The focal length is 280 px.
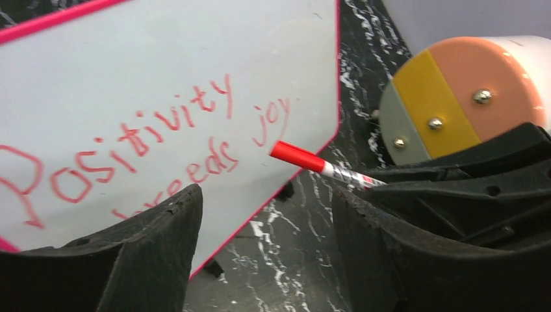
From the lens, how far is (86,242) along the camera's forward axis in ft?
0.255

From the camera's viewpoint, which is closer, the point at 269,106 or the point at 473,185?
the point at 473,185

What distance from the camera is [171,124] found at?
25.2 centimetres

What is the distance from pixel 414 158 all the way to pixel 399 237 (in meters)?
0.456

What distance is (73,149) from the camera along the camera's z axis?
0.655ft

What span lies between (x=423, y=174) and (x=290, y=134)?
212 mm

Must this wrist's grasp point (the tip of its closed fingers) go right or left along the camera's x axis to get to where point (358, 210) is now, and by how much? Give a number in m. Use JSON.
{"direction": "right", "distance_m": 0.036}

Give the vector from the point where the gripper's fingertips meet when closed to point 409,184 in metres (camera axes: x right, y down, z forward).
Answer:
(0.104, 0.001, 0.056)

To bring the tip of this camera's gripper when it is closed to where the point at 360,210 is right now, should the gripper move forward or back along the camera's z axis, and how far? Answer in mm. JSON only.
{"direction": "back", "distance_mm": 44}

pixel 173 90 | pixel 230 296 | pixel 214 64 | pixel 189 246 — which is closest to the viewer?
pixel 189 246

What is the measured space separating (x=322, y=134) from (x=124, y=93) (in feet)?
1.052

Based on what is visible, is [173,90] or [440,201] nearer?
[440,201]

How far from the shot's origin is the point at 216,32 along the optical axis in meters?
0.252

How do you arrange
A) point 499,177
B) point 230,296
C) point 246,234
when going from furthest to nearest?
point 246,234 → point 230,296 → point 499,177

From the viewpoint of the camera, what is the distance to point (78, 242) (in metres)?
0.080

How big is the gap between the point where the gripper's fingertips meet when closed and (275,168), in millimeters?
247

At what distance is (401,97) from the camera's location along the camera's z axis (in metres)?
0.480

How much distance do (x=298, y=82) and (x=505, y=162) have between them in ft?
0.782

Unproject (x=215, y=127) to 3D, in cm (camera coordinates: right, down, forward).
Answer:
(-5.7, -3.3, 29.0)

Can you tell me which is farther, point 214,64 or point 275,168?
point 275,168

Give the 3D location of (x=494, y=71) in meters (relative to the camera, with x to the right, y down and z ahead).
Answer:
(0.287, -0.111, 0.354)

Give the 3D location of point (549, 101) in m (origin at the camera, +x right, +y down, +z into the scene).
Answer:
(0.327, -0.067, 0.325)

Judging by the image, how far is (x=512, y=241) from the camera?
19.1cm

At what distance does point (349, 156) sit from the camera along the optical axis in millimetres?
525

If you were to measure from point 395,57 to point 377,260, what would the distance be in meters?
0.707

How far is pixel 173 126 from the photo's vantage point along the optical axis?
0.832 feet

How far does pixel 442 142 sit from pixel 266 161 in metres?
0.278
